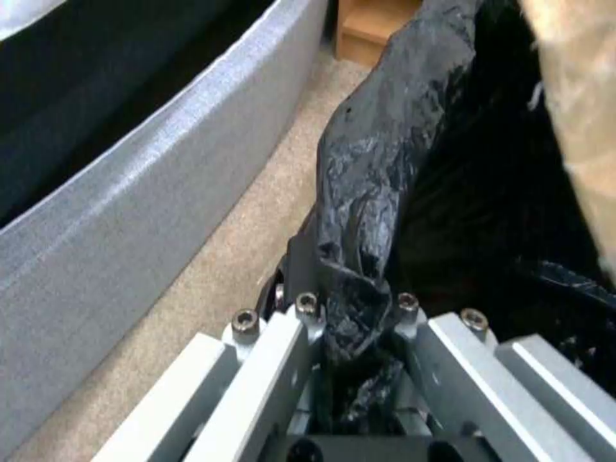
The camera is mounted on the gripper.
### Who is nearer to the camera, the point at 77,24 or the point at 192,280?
point at 77,24

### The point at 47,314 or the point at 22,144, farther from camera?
point at 47,314

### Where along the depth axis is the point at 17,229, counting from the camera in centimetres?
29.5

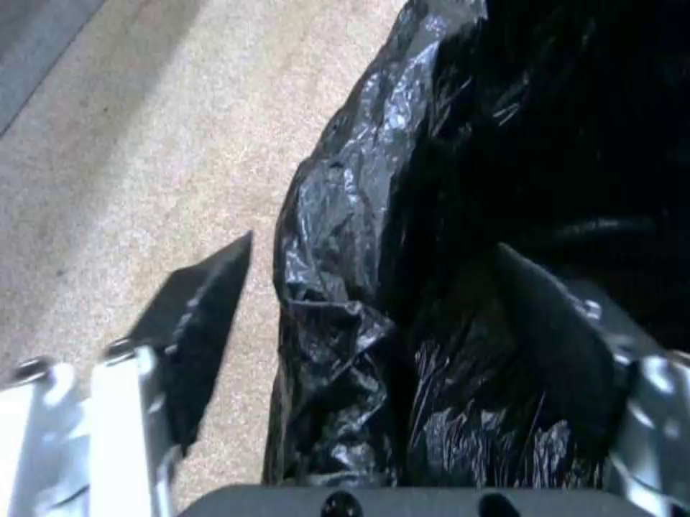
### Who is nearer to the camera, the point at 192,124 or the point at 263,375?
point at 263,375

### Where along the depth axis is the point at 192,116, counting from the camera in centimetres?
41.1

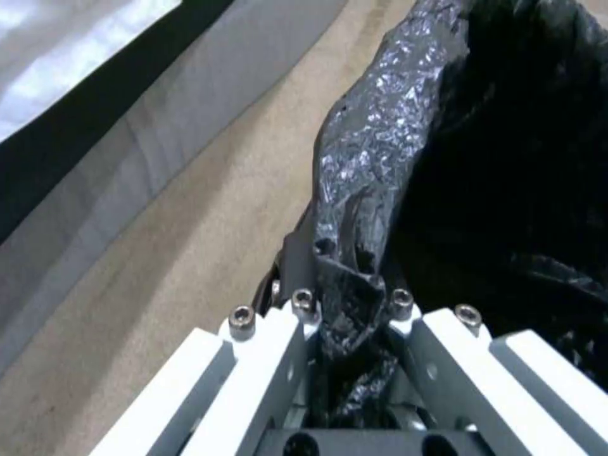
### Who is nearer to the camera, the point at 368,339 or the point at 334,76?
point at 368,339

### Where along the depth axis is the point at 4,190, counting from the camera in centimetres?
28.3

